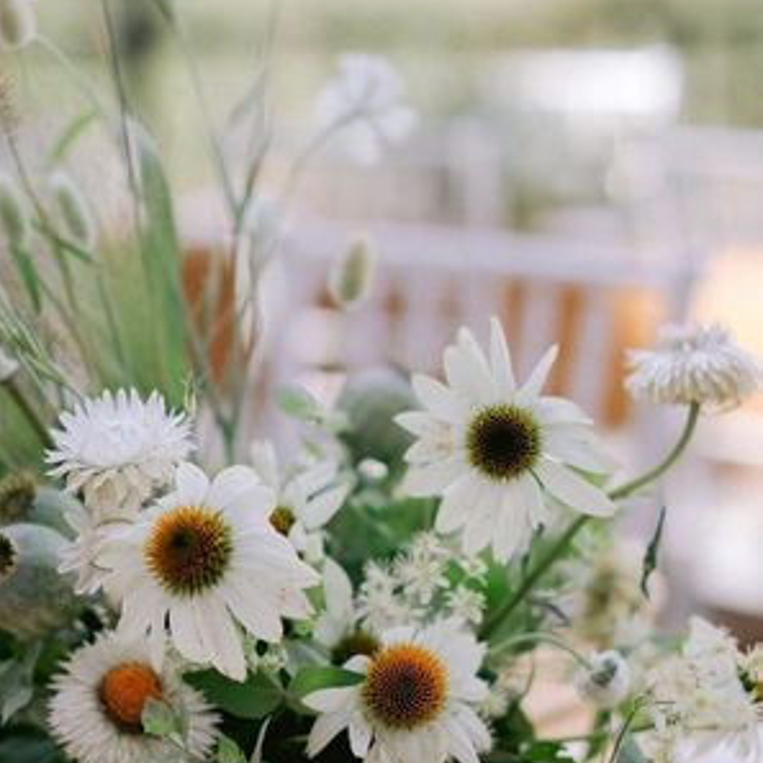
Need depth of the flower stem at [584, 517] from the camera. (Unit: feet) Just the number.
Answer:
4
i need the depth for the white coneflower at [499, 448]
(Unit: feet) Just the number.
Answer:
4
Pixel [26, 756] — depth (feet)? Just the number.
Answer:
4
